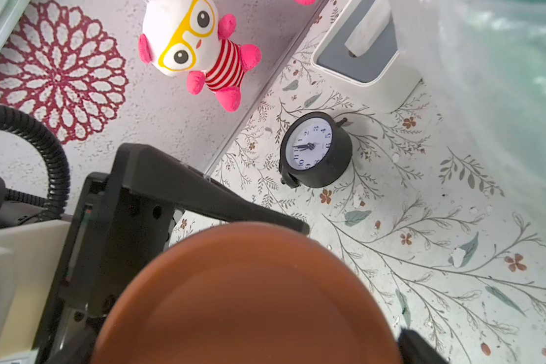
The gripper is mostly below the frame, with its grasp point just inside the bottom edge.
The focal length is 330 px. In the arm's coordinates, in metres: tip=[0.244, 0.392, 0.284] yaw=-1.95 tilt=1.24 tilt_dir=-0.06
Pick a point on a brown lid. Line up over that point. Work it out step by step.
Brown lid: at (243, 349)
Where the gripper would land: (249, 351)
Gap right in the image ≈ 0.015 m
Gap up in the image ≈ -0.004 m
Image right, in the arm's axes = (cos(yaw), sin(yaw)) = (cos(-1.95), sin(-1.95)) = (-0.370, -0.929)
Image up, in the arm's axes = (-sin(yaw), cos(yaw)) = (0.929, -0.370)
Move = gap right × image right + gap up × image up = 0.015 × (-0.370, -0.929) + (-0.004) × (0.929, -0.370) = (-0.009, -0.012) m
Target = tip + move = (0.244, 0.392) + (-0.009, -0.012) = (0.235, 0.380) m
Distance to move = √((-0.009)² + (-0.012)²) = 0.015 m
Already lined up (within 0.02 m)? 0.015 < 0.02, so yes
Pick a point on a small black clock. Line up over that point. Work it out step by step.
Small black clock: at (315, 150)
Where the gripper would land: (249, 351)
Gap right in the image ≈ -0.083 m (measured parallel to the ground, though from here the point appears right of the landing spot)
Gap up in the image ≈ 0.248 m
Image right, in the arm's axes = (cos(yaw), sin(yaw)) = (cos(-1.95), sin(-1.95)) = (-0.370, -0.929)
Image up, in the arm's axes = (-sin(yaw), cos(yaw)) = (0.929, -0.370)
Move = gap right × image right + gap up × image up = -0.083 × (-0.370, -0.929) + 0.248 × (0.929, -0.370) = (0.261, -0.015) m
Target = tip + move = (0.244, 0.392) + (0.261, -0.015) = (0.505, 0.377) m
Distance to move = √(0.261² + (-0.015)²) = 0.261 m
Already lined up (within 0.02 m)? 0.261 ≥ 0.02, so no
